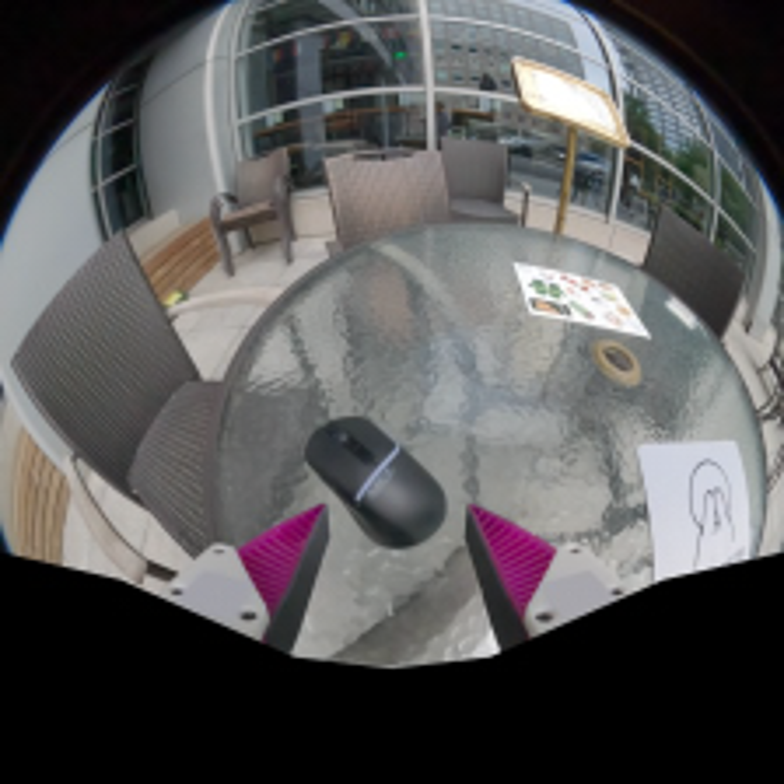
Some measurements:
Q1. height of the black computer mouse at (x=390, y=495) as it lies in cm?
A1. 4.4 centimetres.

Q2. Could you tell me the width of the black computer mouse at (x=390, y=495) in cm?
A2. 5.3 centimetres.

